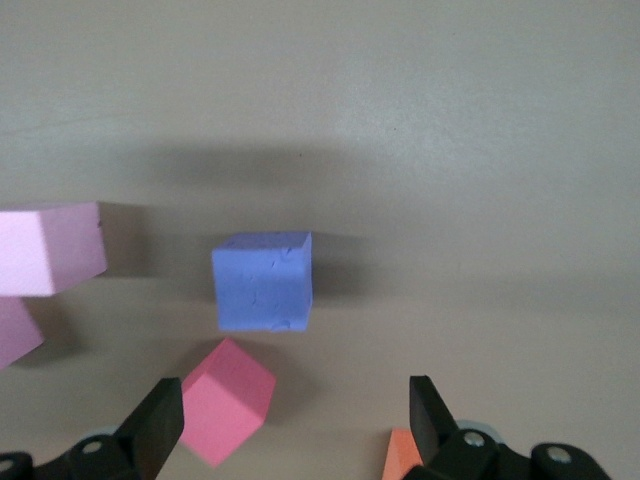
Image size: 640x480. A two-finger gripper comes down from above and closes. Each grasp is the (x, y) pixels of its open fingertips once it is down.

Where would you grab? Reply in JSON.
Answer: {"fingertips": [[208, 256], [325, 265]]}

